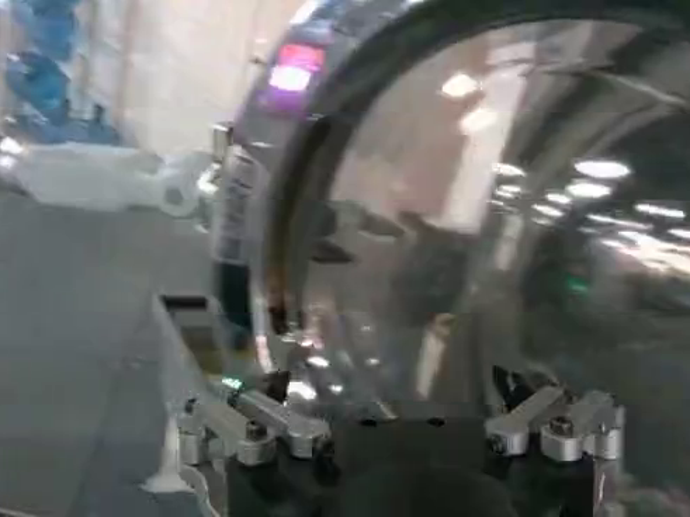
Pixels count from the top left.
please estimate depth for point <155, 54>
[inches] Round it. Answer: Approx. 126 inches.
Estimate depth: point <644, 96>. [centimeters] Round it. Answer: Approx. 20 centimeters.
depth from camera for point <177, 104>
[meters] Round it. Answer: Approx. 3.33 meters.
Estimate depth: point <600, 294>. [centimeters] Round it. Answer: Approx. 21 centimeters.
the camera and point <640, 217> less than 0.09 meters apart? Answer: No.
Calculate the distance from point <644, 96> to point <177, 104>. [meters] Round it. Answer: Approx. 3.53 meters.
